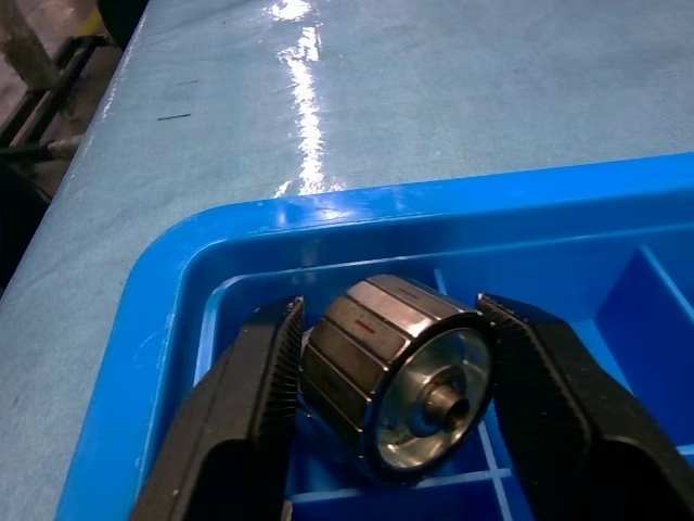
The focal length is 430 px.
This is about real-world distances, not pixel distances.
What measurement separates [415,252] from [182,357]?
0.056m

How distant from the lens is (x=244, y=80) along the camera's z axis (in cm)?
26.3

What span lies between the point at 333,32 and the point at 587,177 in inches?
10.02

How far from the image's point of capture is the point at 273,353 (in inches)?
3.13

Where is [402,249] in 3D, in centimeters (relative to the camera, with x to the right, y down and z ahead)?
(1.4, -0.3, 10.1)

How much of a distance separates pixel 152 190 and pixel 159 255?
115 millimetres

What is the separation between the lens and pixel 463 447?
0.095 meters

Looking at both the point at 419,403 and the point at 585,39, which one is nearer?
the point at 419,403

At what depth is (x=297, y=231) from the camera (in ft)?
0.320

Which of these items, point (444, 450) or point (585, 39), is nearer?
point (444, 450)

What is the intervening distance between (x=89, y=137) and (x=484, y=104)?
21.5 cm

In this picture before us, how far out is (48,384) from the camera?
13.8cm

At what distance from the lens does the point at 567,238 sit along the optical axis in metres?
0.100

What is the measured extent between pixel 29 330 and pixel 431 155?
0.582ft

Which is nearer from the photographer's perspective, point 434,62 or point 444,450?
point 444,450

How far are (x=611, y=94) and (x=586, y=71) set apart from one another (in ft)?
0.091

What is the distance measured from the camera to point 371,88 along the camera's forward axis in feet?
0.805

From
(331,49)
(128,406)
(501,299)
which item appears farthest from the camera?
(331,49)

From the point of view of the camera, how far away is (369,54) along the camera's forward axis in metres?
0.274

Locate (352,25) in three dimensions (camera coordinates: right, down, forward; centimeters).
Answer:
(0.8, -16.9, 30.5)

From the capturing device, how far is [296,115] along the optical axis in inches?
9.12

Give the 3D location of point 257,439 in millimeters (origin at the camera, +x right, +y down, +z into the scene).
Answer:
(-12, 26, 63)

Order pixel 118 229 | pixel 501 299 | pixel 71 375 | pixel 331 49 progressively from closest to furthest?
pixel 501 299, pixel 71 375, pixel 118 229, pixel 331 49
